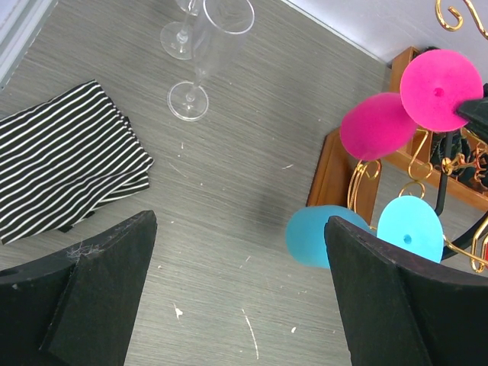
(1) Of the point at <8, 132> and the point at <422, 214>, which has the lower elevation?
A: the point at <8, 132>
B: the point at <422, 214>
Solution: A
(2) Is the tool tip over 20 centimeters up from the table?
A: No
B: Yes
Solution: B
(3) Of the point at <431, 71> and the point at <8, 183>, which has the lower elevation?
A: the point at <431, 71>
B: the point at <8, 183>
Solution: B
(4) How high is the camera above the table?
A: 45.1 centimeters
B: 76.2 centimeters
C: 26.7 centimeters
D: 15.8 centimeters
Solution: A
